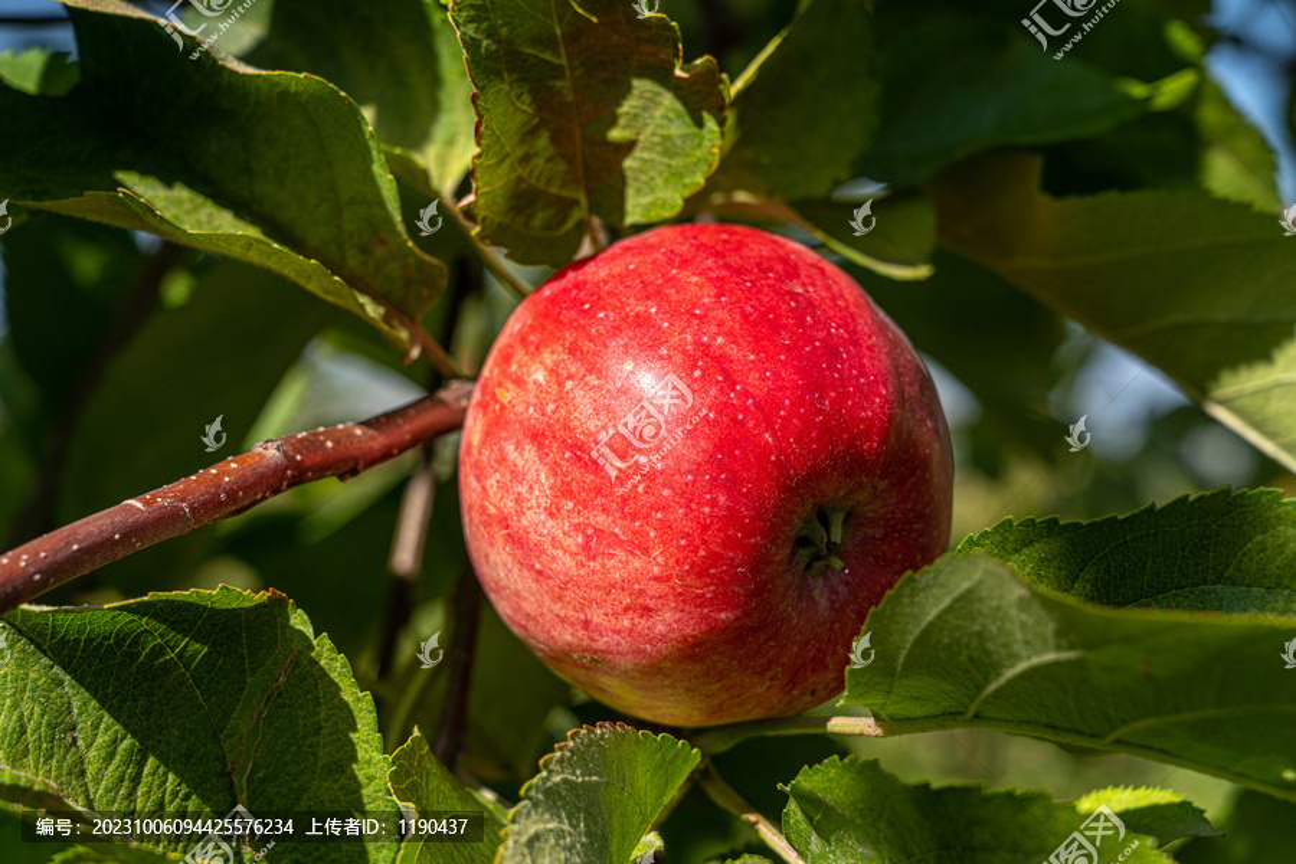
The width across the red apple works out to 76 mm.
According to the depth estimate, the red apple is 209 mm from the camera.
